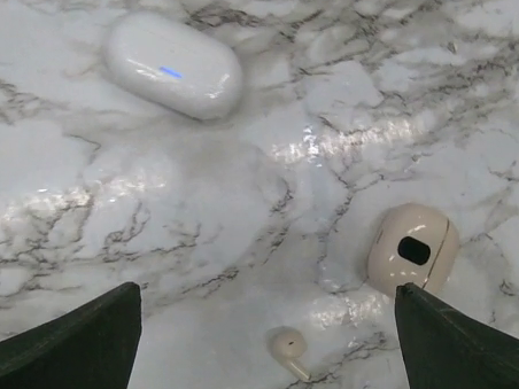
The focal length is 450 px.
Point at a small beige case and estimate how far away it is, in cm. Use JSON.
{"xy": [416, 244], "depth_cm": 24.1}
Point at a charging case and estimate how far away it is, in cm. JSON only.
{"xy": [161, 59], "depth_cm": 20.9}
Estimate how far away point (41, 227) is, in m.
0.223
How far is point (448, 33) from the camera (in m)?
0.265
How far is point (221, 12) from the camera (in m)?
0.238
